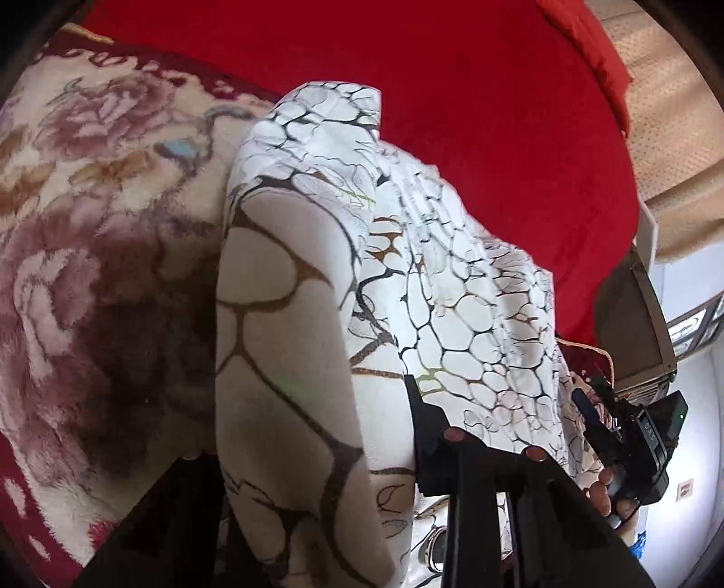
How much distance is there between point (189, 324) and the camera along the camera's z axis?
4.13 inches

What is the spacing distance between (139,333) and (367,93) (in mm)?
183

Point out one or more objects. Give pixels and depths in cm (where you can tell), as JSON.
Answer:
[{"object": "white garment", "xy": [453, 294], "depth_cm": 18.8}, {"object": "plush floral blanket", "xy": [91, 272]}]

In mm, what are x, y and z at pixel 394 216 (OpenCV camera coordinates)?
(18, -51, 144)

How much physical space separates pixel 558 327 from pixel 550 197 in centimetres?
35.2

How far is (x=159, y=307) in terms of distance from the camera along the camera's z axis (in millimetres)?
97

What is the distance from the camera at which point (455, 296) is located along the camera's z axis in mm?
189

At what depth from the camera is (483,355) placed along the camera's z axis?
6.97 inches

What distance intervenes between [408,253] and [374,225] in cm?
2.7

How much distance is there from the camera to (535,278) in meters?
0.264

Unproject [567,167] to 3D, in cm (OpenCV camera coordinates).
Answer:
(40.6, -28.2, 37.5)

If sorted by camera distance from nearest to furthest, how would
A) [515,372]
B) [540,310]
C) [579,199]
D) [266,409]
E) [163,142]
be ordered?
[266,409] → [163,142] → [515,372] → [540,310] → [579,199]

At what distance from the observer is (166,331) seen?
0.097 m

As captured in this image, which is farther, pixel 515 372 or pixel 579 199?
pixel 579 199

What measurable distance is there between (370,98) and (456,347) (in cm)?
16.8

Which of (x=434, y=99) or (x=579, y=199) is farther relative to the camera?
(x=579, y=199)

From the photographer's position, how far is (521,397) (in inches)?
6.73

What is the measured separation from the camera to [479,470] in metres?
0.063
